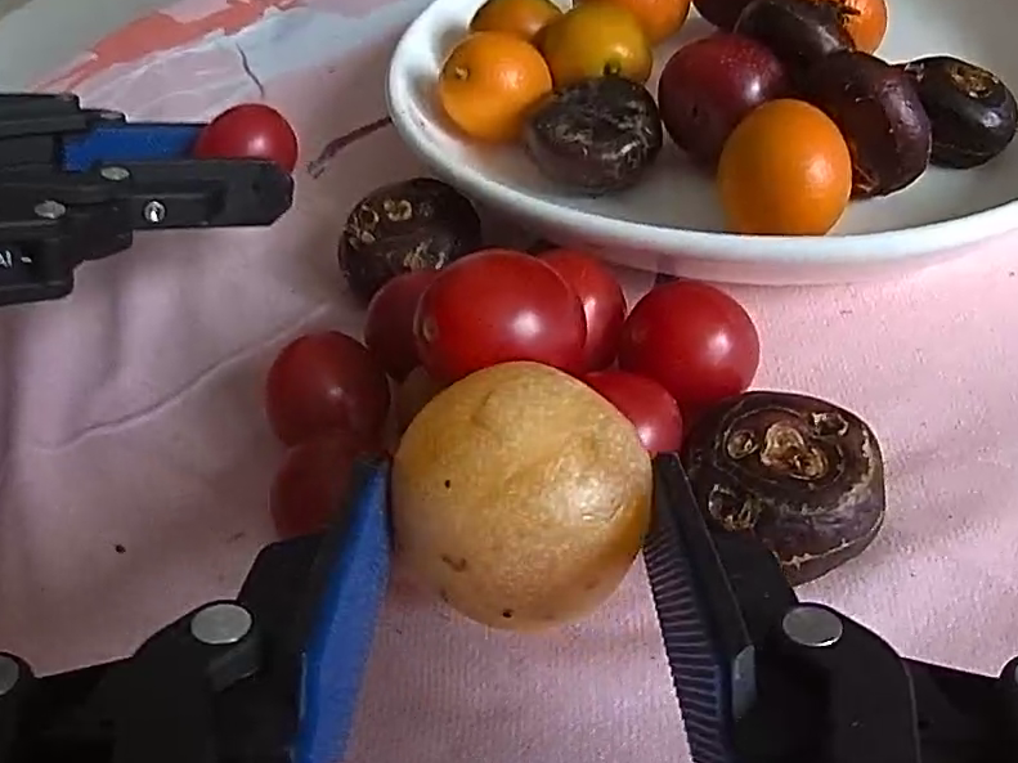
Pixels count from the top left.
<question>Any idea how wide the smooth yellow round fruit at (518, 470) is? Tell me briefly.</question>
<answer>3.8 cm</answer>
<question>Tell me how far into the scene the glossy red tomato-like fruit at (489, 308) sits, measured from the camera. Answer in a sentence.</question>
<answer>The depth is 13.9 cm.</answer>
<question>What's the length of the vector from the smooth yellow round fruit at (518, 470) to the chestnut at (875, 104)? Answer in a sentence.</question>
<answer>The distance is about 14.1 cm.</answer>
